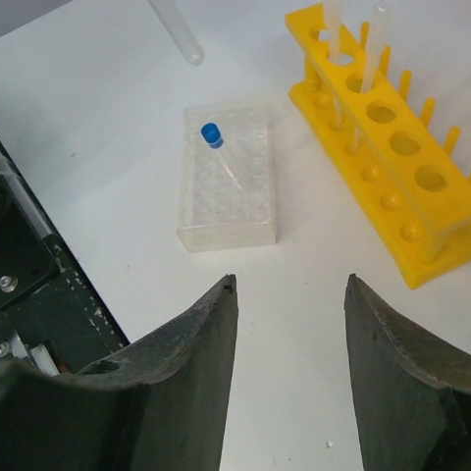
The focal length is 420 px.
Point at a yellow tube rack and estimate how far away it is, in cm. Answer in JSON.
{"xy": [421, 201], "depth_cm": 26.3}
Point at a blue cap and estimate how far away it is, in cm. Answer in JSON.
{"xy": [210, 131], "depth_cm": 30.6}
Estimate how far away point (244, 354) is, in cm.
31.7
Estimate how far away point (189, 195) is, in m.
0.38
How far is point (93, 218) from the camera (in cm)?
38.2
